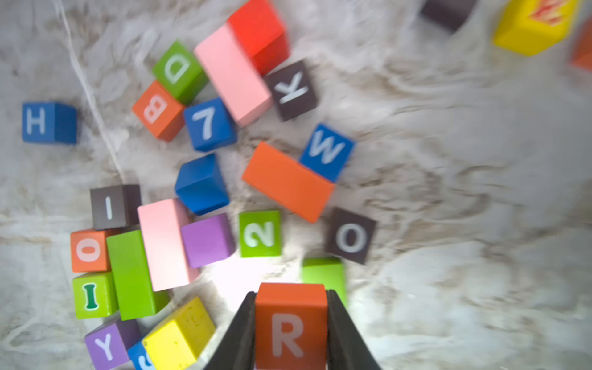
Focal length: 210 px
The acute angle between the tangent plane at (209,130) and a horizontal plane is 0°.
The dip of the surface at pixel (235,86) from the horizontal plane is 1°.
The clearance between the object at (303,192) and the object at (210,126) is 0.7 inches.
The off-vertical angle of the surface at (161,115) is 90°.
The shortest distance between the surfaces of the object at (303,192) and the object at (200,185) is 0.7 inches.
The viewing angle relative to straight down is 4°.
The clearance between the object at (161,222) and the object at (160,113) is 1.6 inches.
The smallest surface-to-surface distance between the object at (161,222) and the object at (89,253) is 0.8 inches.
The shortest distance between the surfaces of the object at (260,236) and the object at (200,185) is 0.6 inches.
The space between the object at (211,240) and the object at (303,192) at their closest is 1.1 inches.
